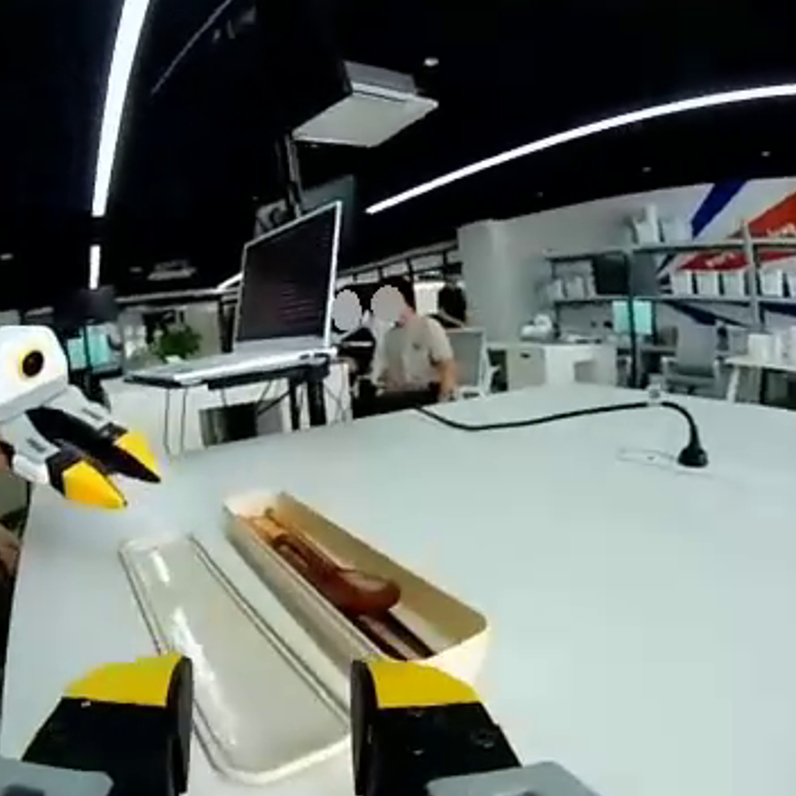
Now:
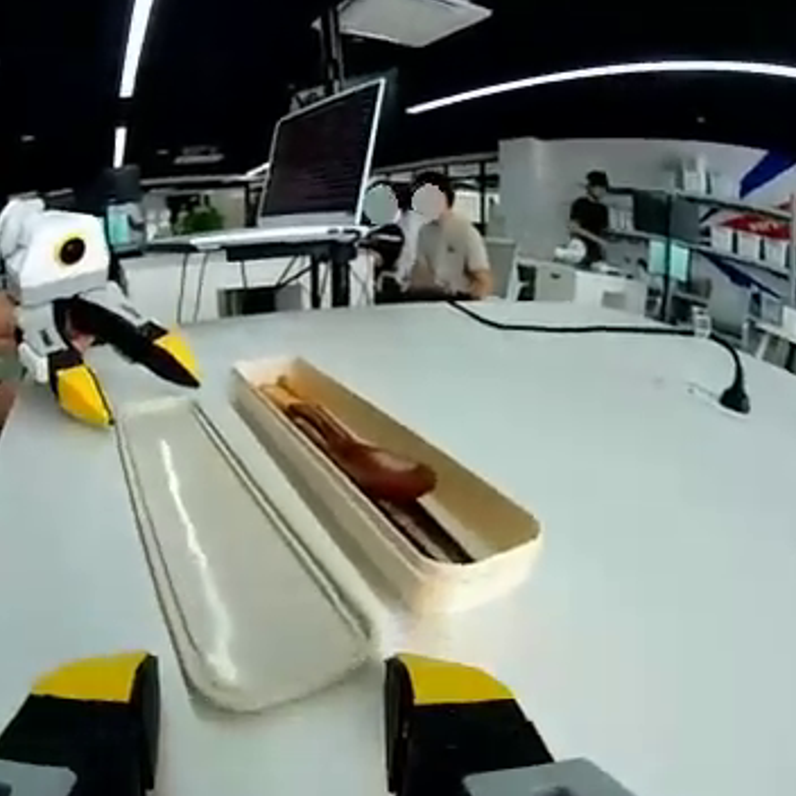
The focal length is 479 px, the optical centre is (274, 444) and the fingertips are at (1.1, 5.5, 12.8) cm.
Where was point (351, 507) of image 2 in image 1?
[333, 625]
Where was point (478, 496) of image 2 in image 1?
[436, 601]
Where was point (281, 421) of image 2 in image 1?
[270, 555]
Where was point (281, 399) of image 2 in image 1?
[269, 530]
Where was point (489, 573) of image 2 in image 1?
[449, 662]
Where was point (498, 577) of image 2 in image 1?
[457, 667]
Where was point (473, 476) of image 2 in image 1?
[432, 586]
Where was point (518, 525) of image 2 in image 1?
[470, 621]
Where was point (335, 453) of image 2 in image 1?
[317, 578]
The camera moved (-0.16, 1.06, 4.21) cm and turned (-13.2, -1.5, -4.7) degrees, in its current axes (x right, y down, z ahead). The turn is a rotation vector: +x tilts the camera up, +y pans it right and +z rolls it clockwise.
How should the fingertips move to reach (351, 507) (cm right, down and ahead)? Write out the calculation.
In image 1: (333, 625)
Lens distortion: small
With the camera's turn undone = (333, 625) rotated by (13.2, 1.5, 4.7) degrees = (332, 512)
Shift in x = 332 − 351 = -19 px
Pixels from centre = 332 − 274 = 58 px
Depth = (focal length × move right − pixels from centre × move ahead) ÷ shift = (479 × (-0.16) − 58 × 4.21) ÷ (-19) = (-76.64 − 244.18) ÷ (-19) = -320.82 ÷ (-19) = 16.9 cm
Right of the camera = (x − centre x) × depth ÷ focal length = (351 − 274) × 16.9 ÷ 479 = 2.7 cm
Down from the camera = (y − centre y) × depth ÷ focal length = (507 − 444) × 16.9 ÷ 479 = 2.2 cm
From the fingertips = (right, down, depth) − fingertips = (2.7, 2.2, 16.9) − (1.1, 5.5, 12.8) = (1.6, -3.3, 4.1) cm
Would the fingertips close on that exact spot? no
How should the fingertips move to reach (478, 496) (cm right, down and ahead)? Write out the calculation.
In image 1: (436, 601)
Lens distortion: large, but it mostly cancels out here
With the camera's turn undone = (436, 601) rotated by (13.2, 1.5, 4.7) degrees = (433, 499)
Shift in x = 433 − 478 = -45 px
Pixels from centre = 433 − 274 = 159 px
Depth = (focal length × move right − pixels from centre × move ahead) ÷ shift = (479 × (-0.16) − 159 × 4.21) ÷ (-45) = (-76.64 − 669.39) ÷ (-45) = -746.03 ÷ (-45) = 16.6 cm
Right of the camera ≈ 7.6 cm
Down from the camera ≈ 1.9 cm
From the fingertips = (right, down, depth) − fingertips = (7.6, 1.9, 16.6) − (1.1, 5.5, 12.8) = (6.5, -3.6, 3.8) cm
Would the fingertips close on that exact spot? no
